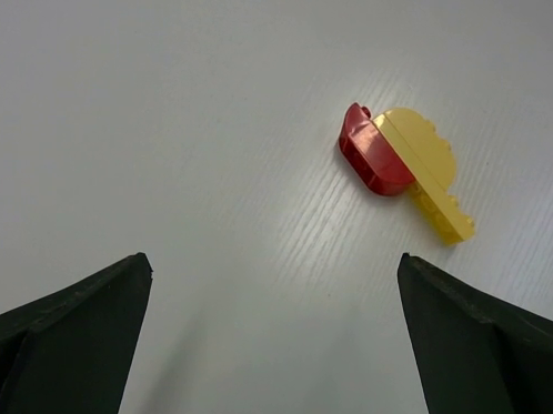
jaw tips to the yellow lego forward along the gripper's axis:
4.8 in
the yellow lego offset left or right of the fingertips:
right by 3.6 in
